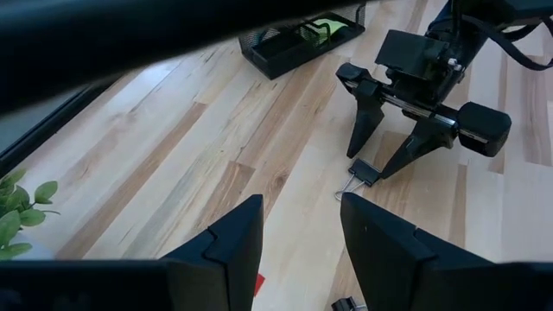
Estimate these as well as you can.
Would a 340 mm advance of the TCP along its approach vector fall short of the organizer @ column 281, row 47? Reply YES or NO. YES.
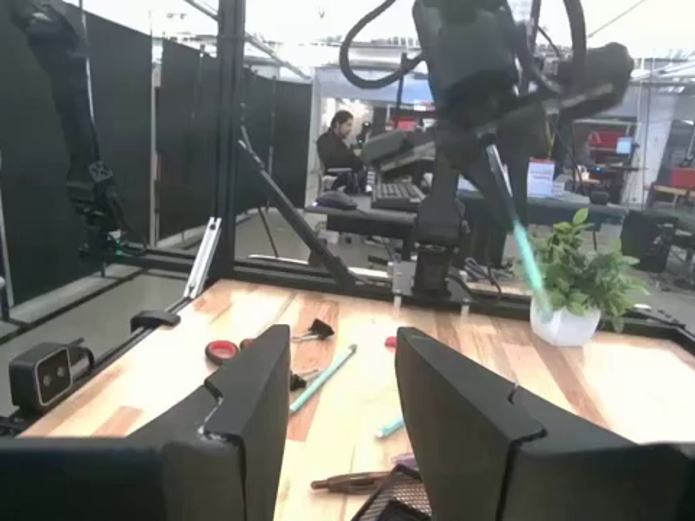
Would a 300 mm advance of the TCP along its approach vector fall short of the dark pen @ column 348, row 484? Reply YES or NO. NO.
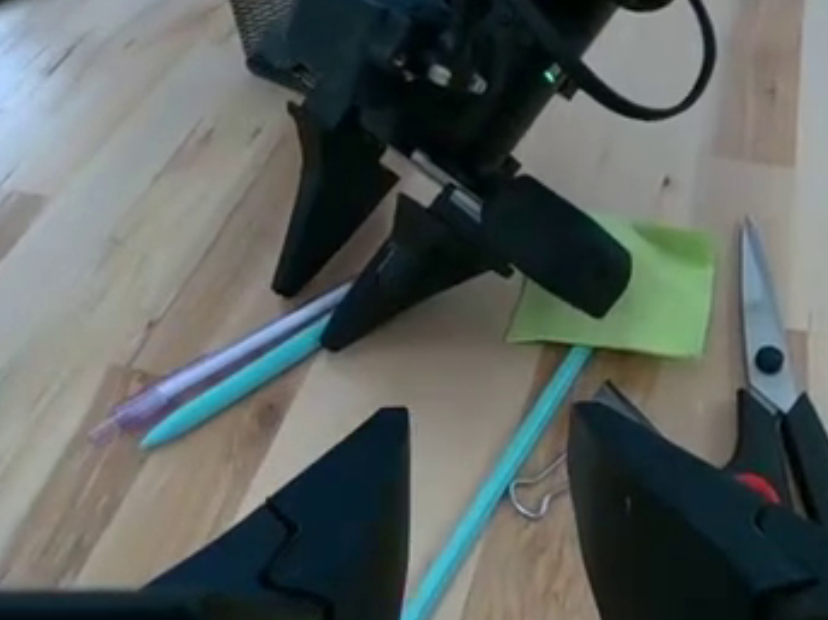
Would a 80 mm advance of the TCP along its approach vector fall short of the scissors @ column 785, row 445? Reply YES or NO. YES.
